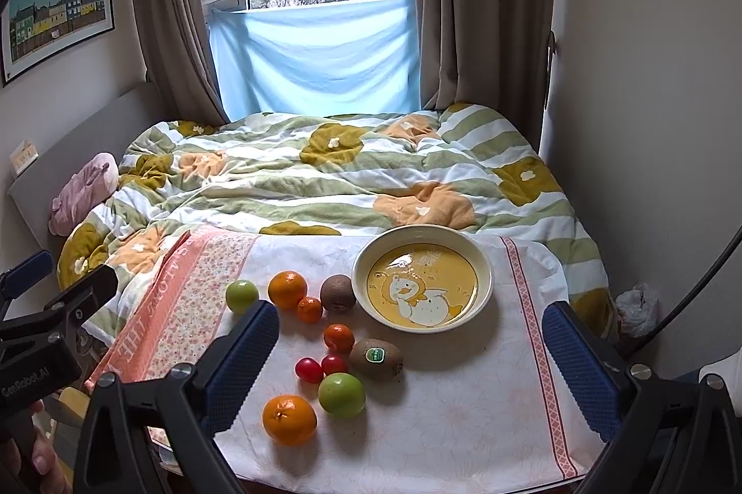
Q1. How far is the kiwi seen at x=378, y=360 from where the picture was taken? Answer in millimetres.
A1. 326mm

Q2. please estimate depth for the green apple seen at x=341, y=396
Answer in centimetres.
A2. 28.1cm

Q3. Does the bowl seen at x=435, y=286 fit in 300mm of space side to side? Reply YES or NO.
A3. YES

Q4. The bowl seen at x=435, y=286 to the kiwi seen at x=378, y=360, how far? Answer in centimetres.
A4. 15.3cm

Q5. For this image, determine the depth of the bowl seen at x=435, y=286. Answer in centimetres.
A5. 44.6cm

